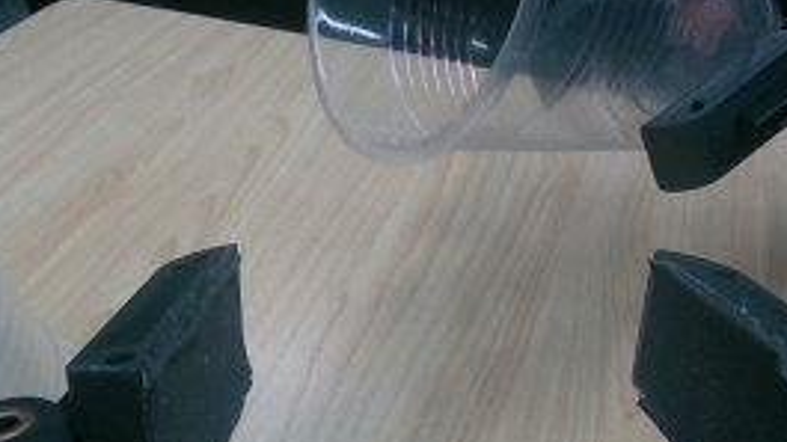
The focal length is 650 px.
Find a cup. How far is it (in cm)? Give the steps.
Position in the image: (438, 13)
Edge pixels: (310, 37), (761, 37)
Size in the image = 761 - 310 = 451 px
Actual size: about 10.0 cm
Distance = focal length * actual size / size in the image = 650 * 10.0 / 451 = 14.4 cm
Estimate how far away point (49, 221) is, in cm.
33.1
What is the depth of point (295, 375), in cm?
26.4
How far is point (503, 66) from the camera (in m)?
0.102
